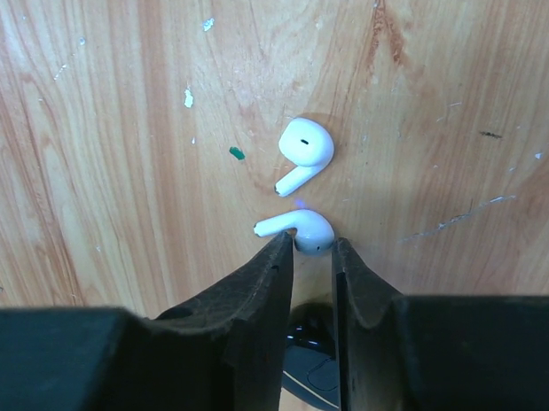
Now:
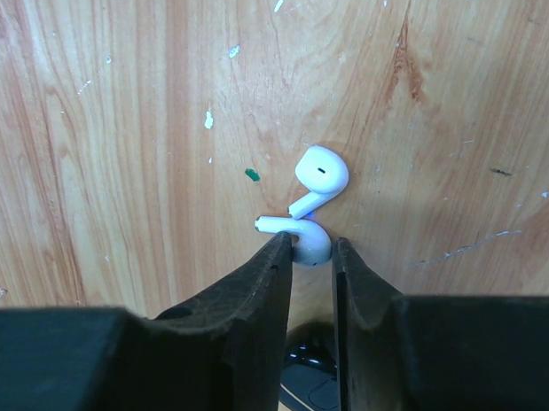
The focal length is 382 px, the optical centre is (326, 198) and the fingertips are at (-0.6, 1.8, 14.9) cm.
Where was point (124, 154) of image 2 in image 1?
[106, 140]
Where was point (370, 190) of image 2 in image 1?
[357, 162]
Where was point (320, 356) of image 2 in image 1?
[318, 337]
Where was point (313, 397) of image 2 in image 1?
[312, 378]
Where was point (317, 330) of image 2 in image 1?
[314, 311]
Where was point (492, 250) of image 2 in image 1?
[487, 217]
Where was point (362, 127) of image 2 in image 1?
[344, 95]
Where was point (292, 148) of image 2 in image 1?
[275, 122]
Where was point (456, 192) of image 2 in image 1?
[446, 159]
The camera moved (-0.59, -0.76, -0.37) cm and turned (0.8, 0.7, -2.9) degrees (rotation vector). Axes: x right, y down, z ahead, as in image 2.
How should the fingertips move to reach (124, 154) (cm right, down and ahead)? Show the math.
In image 1: (106, 140)
Lens distortion: small
Corrected for the turn = (106, 140) rotated by (-0.8, -0.7, 2.9) degrees = (103, 134)
Shift in x = 103 - 124 = -21 px
Pixels from centre = 103 - 326 = -223 px
Depth = (focal length * move right - pixels from centre * move ahead) / shift = (382 * (-0.59) - (-223) * (-0.37)) / (-21) = (-225.38 - 82.51) / (-21) = -307.89 / (-21) = 14.7 cm
Right of the camera = (x - centre x) * depth / focal length = (124 - 326) * 14.7 / 382 = -7.8 cm
Down from the camera = (y - centre y) * depth / focal length = (154 - 198) * 14.7 / 382 = -1.7 cm
From the fingertips = (right, down, depth) - fingertips = (-7.8, -1.7, 14.7) - (-0.6, 1.8, 14.9) = (-7.2, -3.5, -0.2) cm
Would the fingertips close on that exact spot? no
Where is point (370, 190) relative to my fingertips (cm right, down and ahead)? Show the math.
In image 1: (357, 162)
Lens distortion: small
Corrected for the turn = (357, 162) rotated by (-0.8, -0.7, 2.9) degrees = (354, 169)
Shift in y = 169 - 190 = -21 px
Pixels from centre = 169 - 198 = -29 px
Depth = (focal length * move down - pixels from centre * move ahead) / shift = (382 * (-0.76) - (-29) * (-0.37)) / (-21) = (-290.32 - 10.73) / (-21) = -301.05 / (-21) = 14.3 cm
Right of the camera = (x - centre x) * depth / focal length = (370 - 326) * 14.3 / 382 = 1.6 cm
Down from the camera = (y - centre y) * depth / focal length = (190 - 198) * 14.3 / 382 = -0.3 cm
From the fingertips = (right, down, depth) - fingertips = (1.6, -0.3, 14.3) - (-0.6, 1.8, 14.9) = (2.2, -2.1, -0.6) cm
Would the fingertips close on that exact spot? maybe
